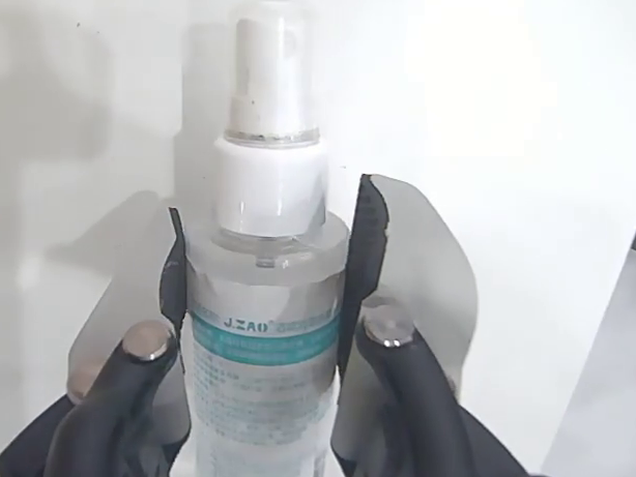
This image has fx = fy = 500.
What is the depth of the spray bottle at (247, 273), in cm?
10.8
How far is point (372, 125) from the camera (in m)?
0.142
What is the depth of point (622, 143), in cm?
14.8
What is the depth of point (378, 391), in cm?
8.2
